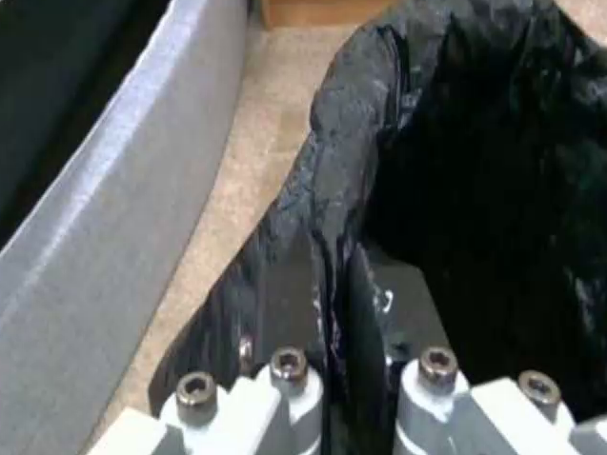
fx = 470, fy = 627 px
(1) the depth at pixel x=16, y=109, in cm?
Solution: 41.8 centimetres.
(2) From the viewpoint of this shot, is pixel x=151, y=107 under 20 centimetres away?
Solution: no
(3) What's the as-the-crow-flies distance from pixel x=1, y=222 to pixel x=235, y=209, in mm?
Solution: Around 321 millimetres.
